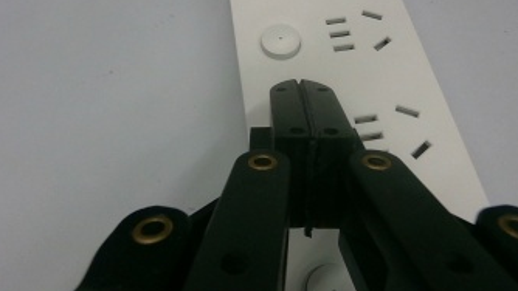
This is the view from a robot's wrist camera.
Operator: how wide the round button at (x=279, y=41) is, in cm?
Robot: 1.4 cm.
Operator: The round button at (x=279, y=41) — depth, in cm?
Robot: 12.6 cm.
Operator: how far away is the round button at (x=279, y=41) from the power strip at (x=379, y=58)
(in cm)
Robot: 3.7 cm.
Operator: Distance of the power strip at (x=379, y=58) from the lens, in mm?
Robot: 123 mm.
